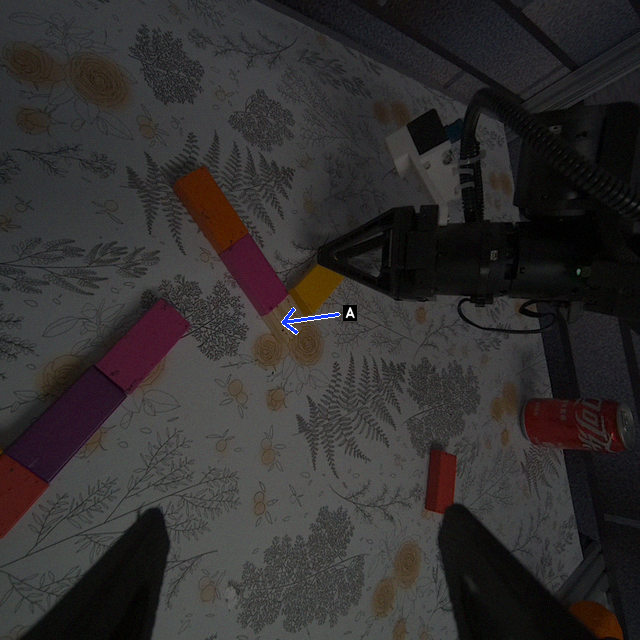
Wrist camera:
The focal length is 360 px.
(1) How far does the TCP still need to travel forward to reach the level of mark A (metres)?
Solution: approx. 0.214 m
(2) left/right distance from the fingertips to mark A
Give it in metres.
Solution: left: 0.014 m
